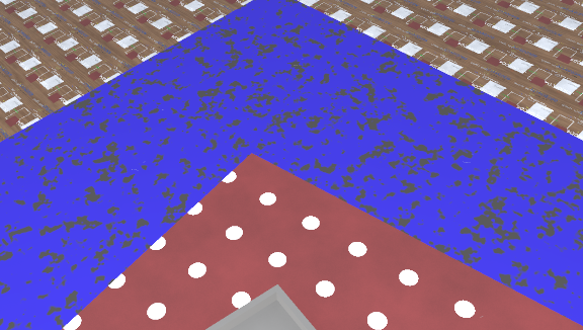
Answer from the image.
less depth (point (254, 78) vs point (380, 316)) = Point (380, 316)
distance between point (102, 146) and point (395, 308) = 302 mm
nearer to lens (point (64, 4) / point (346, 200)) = Point (346, 200)
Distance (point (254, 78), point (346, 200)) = 184 mm
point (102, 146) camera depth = 534 mm
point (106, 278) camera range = 433 mm
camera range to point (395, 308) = 410 mm
